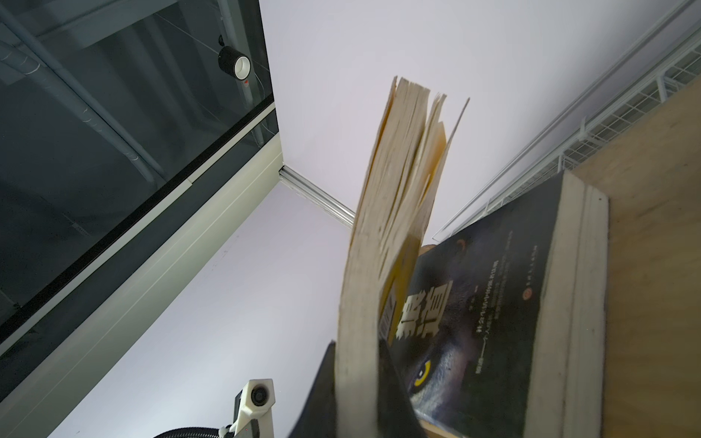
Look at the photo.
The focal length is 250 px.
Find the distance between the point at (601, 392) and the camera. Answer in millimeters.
The depth is 102mm.

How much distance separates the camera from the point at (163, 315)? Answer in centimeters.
Looks like 69.3cm.

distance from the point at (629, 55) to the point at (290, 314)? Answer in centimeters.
Best guess: 77.9cm.

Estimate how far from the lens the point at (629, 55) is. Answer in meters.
Looks like 0.240m.

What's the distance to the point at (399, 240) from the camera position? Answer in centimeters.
Depth: 9.2cm.

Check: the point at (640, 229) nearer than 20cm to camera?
yep

